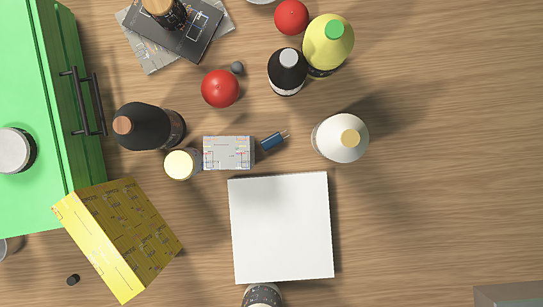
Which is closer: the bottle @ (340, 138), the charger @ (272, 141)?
bottle
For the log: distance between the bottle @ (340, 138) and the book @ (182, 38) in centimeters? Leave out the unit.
46.8
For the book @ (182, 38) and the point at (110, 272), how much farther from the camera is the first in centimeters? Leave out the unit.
26.1
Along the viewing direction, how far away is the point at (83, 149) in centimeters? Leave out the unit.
98.2
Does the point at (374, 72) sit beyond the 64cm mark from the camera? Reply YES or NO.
YES
